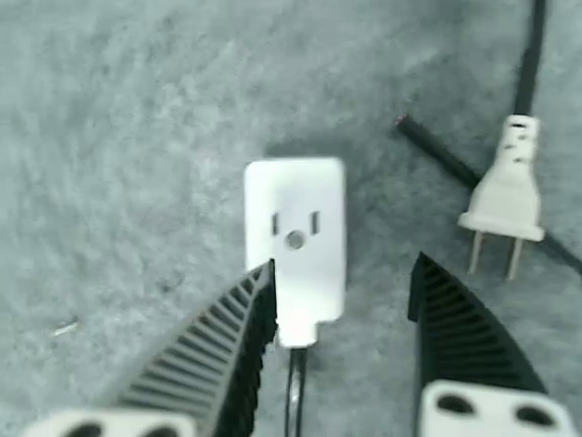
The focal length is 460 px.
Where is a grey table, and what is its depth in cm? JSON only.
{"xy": [122, 104], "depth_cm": 14.1}
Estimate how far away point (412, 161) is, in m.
0.140
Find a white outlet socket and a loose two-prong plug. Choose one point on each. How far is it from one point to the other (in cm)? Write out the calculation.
White outlet socket: at (294, 225), depth ≈ 12.9 cm
Loose two-prong plug: at (503, 195), depth ≈ 13.1 cm
Offset across the image ≈ 6.0 cm
Depth offset = 13.1 - 12.9 = 0.2 cm
Distance = √(offset across the image² + depth offset²) = √(6.0² + 0.2²) = 6.0 cm
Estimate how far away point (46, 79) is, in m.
0.141
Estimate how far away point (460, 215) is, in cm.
14.0
